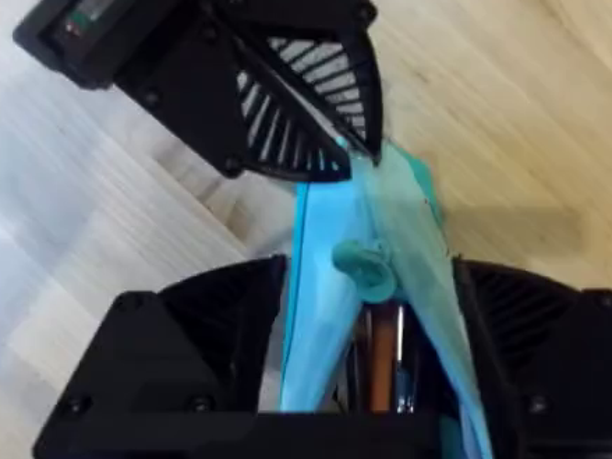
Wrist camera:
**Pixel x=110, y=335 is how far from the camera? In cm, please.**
around 13.5 cm

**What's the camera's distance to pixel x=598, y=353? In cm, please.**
around 11.4 cm

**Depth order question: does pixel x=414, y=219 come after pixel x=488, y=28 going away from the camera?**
no

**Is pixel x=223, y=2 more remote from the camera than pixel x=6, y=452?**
no

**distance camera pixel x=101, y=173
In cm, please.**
around 31.7 cm

